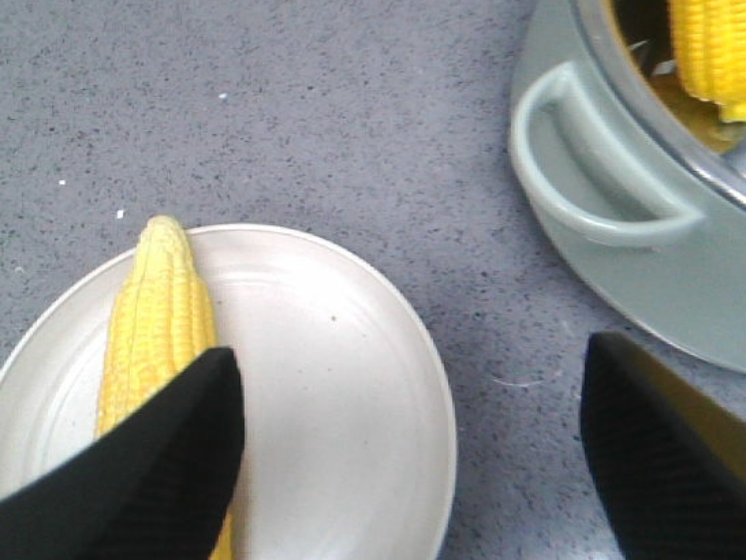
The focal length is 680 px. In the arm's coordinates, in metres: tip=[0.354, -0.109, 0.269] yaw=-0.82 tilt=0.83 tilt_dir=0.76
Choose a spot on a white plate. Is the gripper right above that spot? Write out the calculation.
White plate: pixel (349, 469)
Going straight down, the gripper lands at: (403, 475)
Gap right in the image ≈ -0.023 m
Gap up in the image ≈ 0.003 m
Image right, in the arm's axes = (cos(yaw), sin(yaw)) = (cos(-0.82), sin(-0.82)) = (0.682, -0.731)
Image up, in the arm's axes = (-sin(yaw), cos(yaw)) = (0.731, 0.682)
Move = gap right × image right + gap up × image up = -0.023 × (0.682, -0.731) + 0.003 × (0.731, 0.682) = (-0.013, 0.019) m
New position = tip + move = (0.354, -0.109) + (-0.013, 0.019) = (0.341, -0.090) m
Distance to move = √((-0.013)² + 0.019²) = 0.023 m
Lined up (within 0.02 m)? 0.023 ≥ 0.02, so no
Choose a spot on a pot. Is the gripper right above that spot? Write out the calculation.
Pot: pixel (719, 235)
Going straight down, the gripper lands at: (403, 475)
Gap right in the image ≈ 0.100 m
Gap up in the image ≈ 0.064 m
Image right, in the arm's axes = (cos(yaw), sin(yaw)) = (cos(-0.82), sin(-0.82)) = (0.682, -0.731)
Image up, in the arm's axes = (-sin(yaw), cos(yaw)) = (0.731, 0.682)
Move = gap right × image right + gap up × image up = 0.100 × (0.682, -0.731) + 0.064 × (0.731, 0.682) = (0.115, -0.029) m
New position = tip + move = (0.354, -0.109) + (0.115, -0.029) = (0.469, -0.138) m
Distance to move = √(0.115² + (-0.029)²) = 0.119 m
Lined up (within 0.02 m)? 0.119 ≥ 0.02, so no
